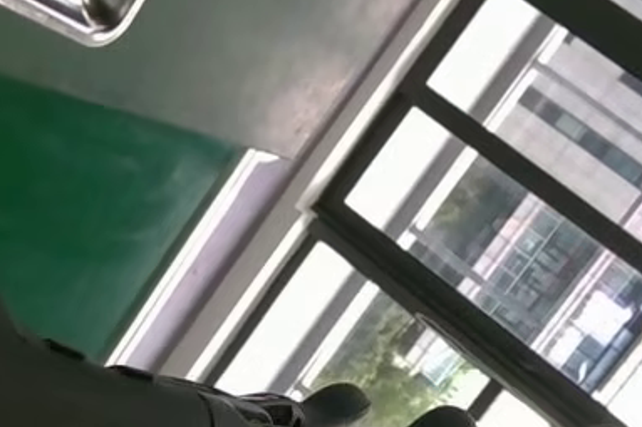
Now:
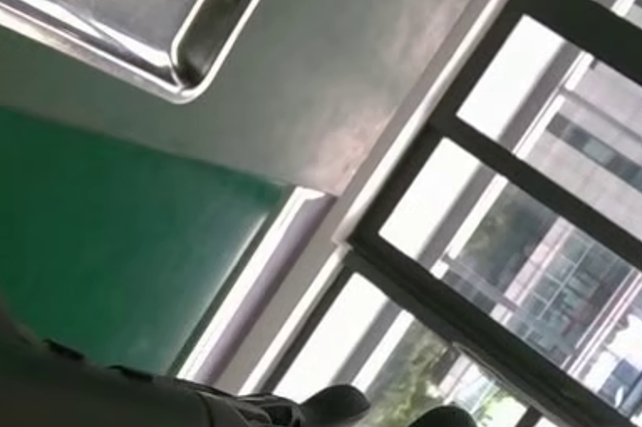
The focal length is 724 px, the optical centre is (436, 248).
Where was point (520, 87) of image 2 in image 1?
[493, 59]
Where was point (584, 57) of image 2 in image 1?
[558, 31]
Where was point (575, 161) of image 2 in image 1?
[547, 136]
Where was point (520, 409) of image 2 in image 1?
[483, 381]
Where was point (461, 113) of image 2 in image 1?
[432, 82]
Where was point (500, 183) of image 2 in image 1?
[470, 155]
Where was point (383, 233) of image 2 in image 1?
[348, 202]
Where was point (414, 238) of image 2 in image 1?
[381, 208]
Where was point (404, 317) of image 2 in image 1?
[370, 287]
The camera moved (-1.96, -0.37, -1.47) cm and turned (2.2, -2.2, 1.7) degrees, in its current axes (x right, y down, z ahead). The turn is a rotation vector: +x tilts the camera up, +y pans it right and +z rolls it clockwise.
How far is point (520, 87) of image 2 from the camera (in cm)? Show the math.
Same point in image 1: (493, 59)
Lens distortion: small
Without the rotation = (493, 59) rotated by (-2.2, 2.2, -1.7) degrees = (515, 86)
Disparity in x = 515 - 520 = -5 px, too small to triangulate
Depth by eye: about 246.9 cm
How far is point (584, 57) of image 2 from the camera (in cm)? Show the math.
Same point in image 1: (558, 31)
Lens distortion: small
Without the rotation = (558, 31) rotated by (-2.2, 2.2, -1.7) degrees = (579, 56)
Disparity in x = 579 - 584 = -5 px, too small to triangulate
Depth by eye: about 243.9 cm
